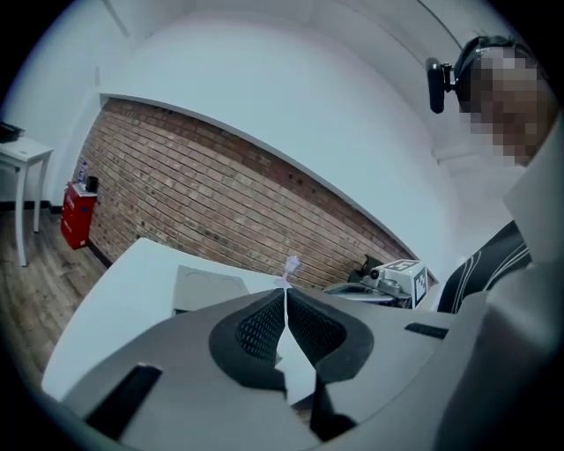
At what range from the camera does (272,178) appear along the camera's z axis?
2.719ft

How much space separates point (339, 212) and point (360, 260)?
48.2 centimetres

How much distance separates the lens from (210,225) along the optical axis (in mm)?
784

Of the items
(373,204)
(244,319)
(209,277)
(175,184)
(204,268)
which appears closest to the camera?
(244,319)

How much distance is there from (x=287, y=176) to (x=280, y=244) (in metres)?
0.46

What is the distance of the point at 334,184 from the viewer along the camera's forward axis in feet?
2.57

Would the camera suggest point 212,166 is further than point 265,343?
Yes

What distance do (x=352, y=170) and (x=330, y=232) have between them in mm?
459

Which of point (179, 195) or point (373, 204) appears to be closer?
point (179, 195)

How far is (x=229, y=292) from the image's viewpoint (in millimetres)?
376

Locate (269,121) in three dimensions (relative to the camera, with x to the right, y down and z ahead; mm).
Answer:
(-78, -596, 652)

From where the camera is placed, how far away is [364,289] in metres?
0.20

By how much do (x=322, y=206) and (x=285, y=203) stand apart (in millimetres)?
275

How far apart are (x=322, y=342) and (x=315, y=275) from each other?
983 mm

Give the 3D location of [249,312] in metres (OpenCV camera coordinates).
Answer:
(-0.020, 0.052, 0.070)

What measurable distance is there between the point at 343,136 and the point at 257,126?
55.5 centimetres

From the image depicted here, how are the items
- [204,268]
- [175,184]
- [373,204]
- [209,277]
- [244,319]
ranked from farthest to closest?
[373,204] > [175,184] > [204,268] > [209,277] > [244,319]

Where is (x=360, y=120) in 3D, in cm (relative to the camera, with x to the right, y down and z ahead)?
(58.2, -78.4, 75.4)

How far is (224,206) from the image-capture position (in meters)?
0.79

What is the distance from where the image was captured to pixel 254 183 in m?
0.81

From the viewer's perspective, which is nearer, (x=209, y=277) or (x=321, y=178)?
(x=209, y=277)

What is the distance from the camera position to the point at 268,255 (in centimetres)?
87.9

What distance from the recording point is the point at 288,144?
2.278ft
